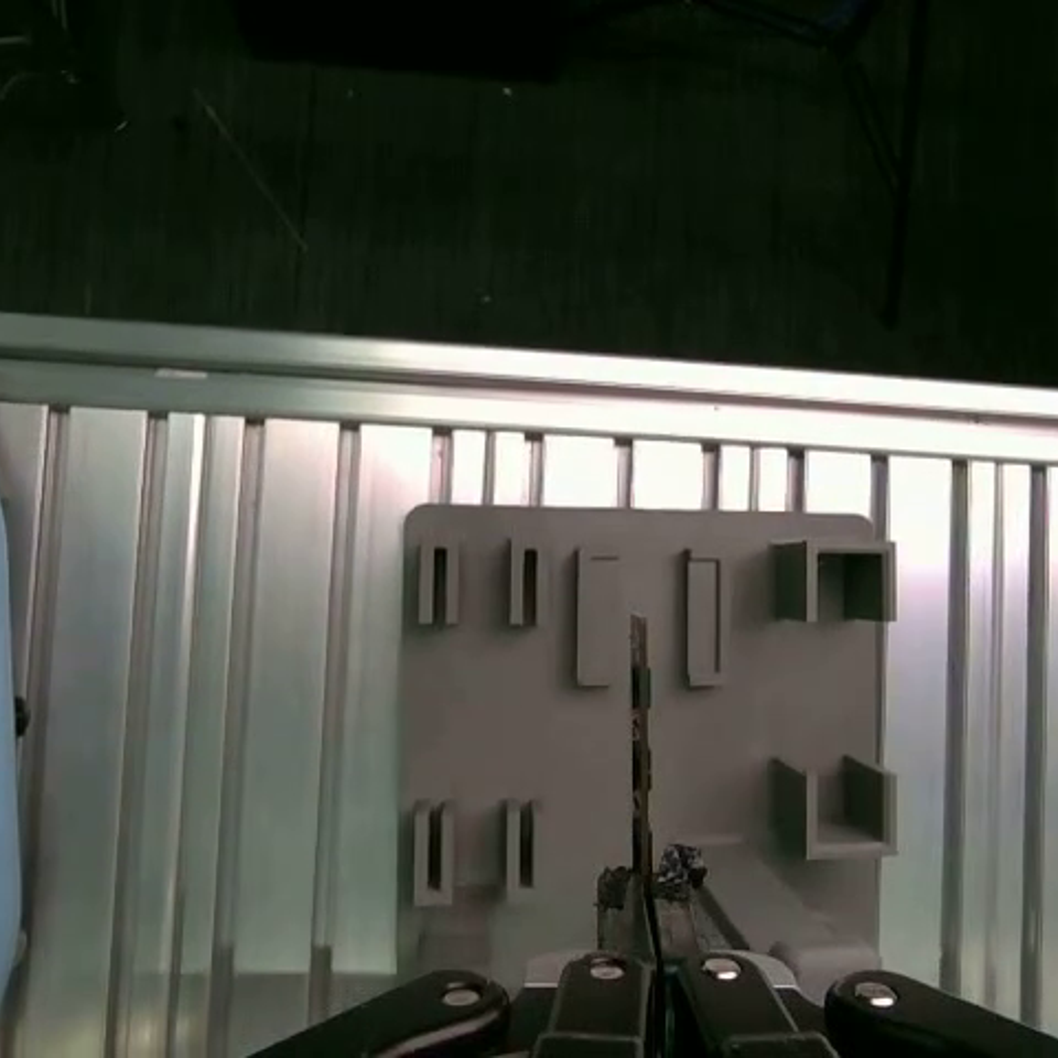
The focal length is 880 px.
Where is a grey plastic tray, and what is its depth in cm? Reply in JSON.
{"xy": [763, 607], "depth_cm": 38.4}
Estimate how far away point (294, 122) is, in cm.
118.3
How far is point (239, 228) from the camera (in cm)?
116.8
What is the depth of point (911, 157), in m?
1.14
